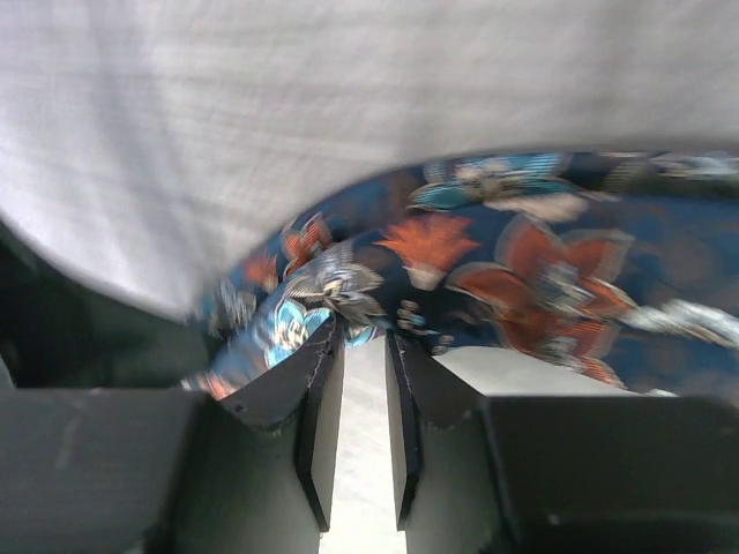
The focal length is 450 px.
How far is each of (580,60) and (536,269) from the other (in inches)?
1.81

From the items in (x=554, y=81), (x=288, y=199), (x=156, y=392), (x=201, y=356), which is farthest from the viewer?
(x=201, y=356)

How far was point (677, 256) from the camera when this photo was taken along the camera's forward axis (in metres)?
0.093

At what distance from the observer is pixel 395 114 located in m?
0.117

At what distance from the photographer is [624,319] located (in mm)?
104

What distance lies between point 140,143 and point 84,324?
0.248 feet

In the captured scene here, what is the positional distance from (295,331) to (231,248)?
0.047 metres

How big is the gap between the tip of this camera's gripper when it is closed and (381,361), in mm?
17

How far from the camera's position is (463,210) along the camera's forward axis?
0.115m

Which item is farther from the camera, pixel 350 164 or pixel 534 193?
pixel 350 164

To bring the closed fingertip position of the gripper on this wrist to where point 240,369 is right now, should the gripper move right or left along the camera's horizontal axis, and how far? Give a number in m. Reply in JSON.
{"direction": "left", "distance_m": 0.050}

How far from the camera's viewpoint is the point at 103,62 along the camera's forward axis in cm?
17.1

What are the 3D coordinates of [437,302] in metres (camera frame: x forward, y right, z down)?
(0.125, 0.018, 0.007)

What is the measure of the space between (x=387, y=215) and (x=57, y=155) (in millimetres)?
189

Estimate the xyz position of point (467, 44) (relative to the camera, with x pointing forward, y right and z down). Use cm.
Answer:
(10.1, 2.2, -5.2)

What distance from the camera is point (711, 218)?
8.7 cm

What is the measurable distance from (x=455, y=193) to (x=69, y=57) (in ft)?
0.563

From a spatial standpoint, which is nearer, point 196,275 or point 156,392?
point 156,392

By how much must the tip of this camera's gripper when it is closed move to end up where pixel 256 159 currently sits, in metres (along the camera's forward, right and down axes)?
(0.001, -0.035, -0.057)

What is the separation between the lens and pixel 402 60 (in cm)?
11.0

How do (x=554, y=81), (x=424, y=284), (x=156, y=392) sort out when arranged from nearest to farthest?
(x=156, y=392), (x=554, y=81), (x=424, y=284)

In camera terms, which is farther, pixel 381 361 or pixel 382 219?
pixel 381 361

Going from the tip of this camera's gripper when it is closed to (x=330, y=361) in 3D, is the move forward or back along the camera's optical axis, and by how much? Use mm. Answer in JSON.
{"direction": "back", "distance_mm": 41}

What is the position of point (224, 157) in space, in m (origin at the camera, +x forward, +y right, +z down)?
(0.158, -0.051, -0.042)

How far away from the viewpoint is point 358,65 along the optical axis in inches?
4.61

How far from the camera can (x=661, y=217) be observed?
0.092 m

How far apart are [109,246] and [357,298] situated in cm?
16.4
